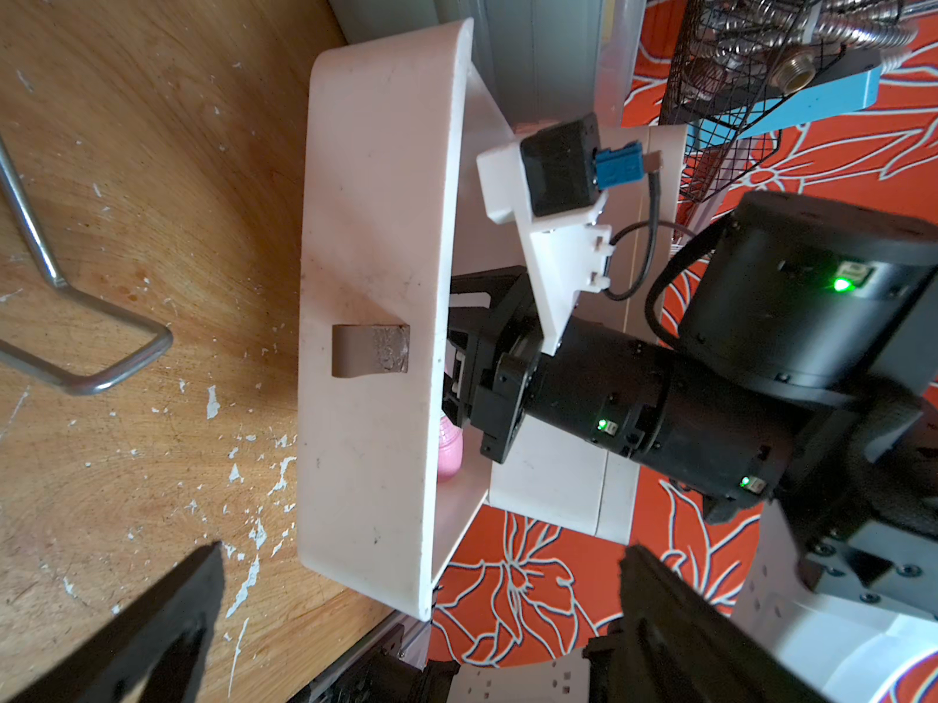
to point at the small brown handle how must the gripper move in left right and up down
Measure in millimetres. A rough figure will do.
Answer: left: 18 mm, then up: 13 mm
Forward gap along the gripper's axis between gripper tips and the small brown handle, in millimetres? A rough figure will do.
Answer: 79 mm
